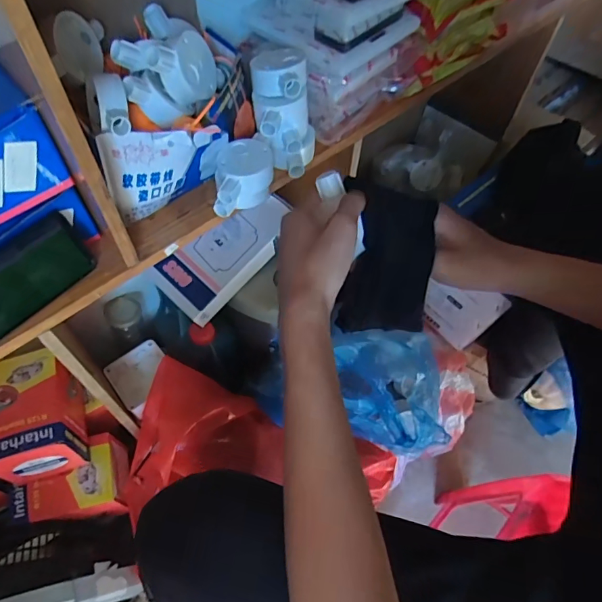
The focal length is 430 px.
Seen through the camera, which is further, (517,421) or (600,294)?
(517,421)

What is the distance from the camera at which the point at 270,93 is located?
514 millimetres

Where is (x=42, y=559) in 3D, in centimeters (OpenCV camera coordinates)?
(-38.2, 38.3, 57.6)

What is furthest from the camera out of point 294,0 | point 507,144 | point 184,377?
point 507,144

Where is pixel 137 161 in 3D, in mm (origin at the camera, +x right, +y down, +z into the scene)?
(-178, -150, 454)

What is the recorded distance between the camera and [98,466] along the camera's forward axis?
67.6 cm

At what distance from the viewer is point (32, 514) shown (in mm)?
622

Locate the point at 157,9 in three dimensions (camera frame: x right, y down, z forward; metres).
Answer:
(-0.161, -0.322, 0.476)

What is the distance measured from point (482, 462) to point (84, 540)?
86.0 centimetres

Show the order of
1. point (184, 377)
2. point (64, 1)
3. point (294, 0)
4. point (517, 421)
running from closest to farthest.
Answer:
1. point (64, 1)
2. point (294, 0)
3. point (184, 377)
4. point (517, 421)

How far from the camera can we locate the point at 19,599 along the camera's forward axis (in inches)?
19.35

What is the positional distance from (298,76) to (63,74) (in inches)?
9.87

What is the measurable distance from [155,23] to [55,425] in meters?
0.542

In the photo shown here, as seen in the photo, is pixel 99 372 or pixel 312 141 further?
pixel 99 372

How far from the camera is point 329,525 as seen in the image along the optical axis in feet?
0.849

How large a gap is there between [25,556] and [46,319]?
0.403 m

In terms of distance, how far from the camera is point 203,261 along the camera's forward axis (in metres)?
0.663

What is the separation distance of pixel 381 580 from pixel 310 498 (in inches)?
2.24

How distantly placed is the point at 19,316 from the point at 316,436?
0.354 m

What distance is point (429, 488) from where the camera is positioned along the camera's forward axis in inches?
39.41

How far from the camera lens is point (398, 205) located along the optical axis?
1.375ft

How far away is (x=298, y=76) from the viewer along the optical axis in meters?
0.501
